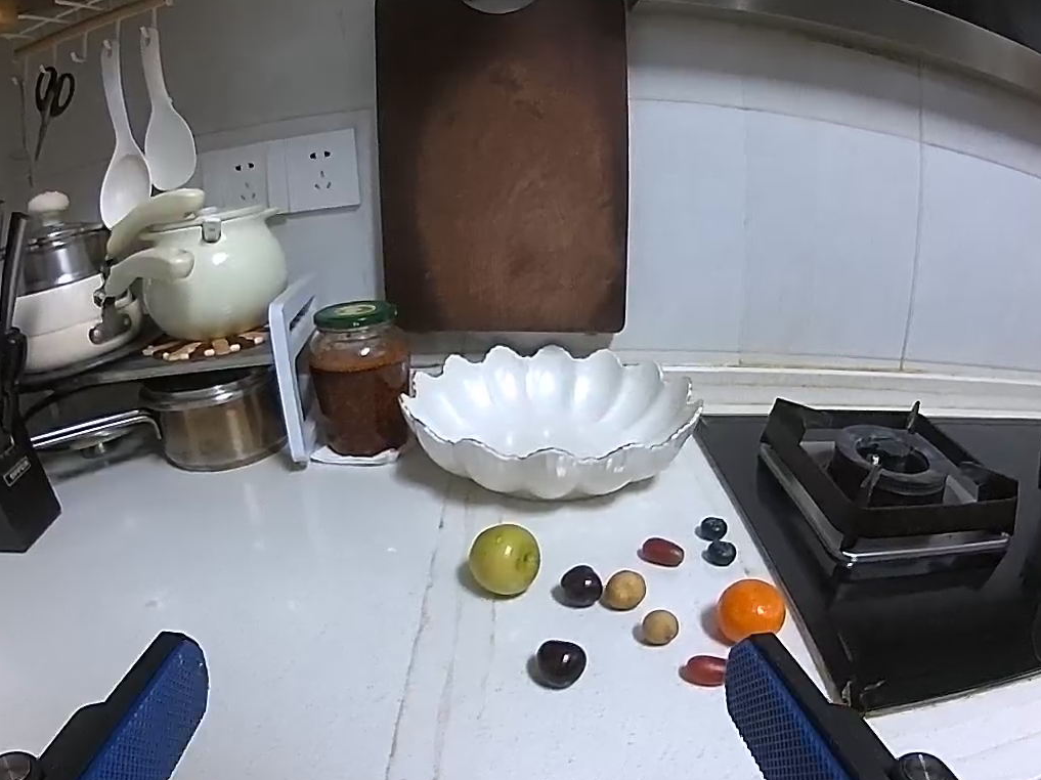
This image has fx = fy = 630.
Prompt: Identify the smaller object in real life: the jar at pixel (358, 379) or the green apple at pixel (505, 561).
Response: green apple

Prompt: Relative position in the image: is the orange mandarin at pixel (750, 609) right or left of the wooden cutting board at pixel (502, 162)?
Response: right

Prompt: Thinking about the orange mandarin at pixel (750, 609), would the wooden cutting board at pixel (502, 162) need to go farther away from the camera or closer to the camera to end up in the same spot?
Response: closer

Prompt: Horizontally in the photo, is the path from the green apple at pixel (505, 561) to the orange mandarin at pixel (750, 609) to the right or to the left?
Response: right

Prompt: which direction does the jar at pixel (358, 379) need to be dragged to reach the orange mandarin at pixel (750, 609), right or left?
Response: right

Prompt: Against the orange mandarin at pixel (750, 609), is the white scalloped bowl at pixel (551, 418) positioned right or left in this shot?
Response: left

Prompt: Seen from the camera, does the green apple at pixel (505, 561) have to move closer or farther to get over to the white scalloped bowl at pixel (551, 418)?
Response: farther

